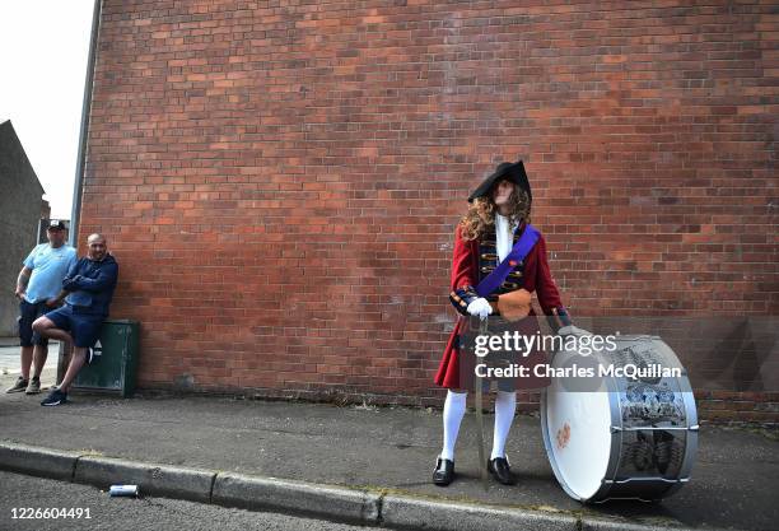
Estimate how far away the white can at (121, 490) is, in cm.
334.4
